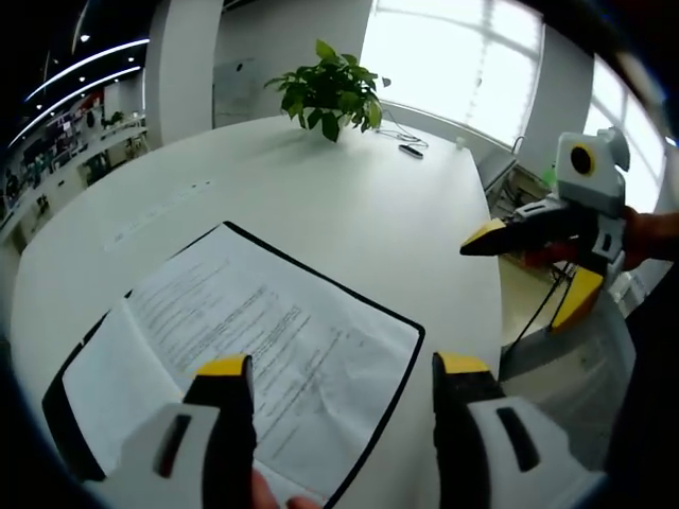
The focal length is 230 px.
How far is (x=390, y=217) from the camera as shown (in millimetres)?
389

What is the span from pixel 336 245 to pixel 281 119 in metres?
1.10

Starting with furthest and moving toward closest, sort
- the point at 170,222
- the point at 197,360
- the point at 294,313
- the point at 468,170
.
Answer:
the point at 468,170, the point at 170,222, the point at 294,313, the point at 197,360

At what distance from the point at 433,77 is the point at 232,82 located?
99.29 inches

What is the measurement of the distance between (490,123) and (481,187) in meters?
1.62

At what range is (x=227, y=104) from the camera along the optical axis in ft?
7.64

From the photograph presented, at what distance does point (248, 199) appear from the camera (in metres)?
0.37

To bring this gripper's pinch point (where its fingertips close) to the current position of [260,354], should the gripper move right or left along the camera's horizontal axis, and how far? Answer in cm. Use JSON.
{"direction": "left", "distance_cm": 7.5}

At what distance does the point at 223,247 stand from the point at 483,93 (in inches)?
94.56

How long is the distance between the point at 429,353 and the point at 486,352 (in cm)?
8.3

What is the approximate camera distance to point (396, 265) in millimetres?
299

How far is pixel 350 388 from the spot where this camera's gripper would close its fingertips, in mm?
71

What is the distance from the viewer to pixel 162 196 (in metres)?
0.35

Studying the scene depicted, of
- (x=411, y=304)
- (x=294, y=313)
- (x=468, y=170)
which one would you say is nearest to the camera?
(x=294, y=313)

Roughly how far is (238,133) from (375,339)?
93.6cm

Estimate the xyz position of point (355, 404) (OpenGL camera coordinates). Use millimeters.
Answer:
(12, -122, -152)

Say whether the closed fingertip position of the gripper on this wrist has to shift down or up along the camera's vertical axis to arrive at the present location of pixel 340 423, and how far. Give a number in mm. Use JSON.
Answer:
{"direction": "down", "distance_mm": 74}

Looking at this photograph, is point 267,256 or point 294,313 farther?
point 267,256

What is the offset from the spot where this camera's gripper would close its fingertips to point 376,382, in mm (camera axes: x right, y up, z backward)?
(26, -50, -51)

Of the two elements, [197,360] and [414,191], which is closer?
[197,360]

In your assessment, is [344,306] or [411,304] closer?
[344,306]

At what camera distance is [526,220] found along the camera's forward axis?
144mm

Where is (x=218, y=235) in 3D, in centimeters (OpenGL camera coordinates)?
(-17.5, 2.7, -28.2)

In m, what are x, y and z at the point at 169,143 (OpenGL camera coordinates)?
(-1.950, 1.257, -1.723)

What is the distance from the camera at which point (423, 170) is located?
0.65m

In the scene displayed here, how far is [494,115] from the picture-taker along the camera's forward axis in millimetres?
1446

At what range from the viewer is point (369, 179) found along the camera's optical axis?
50.6cm
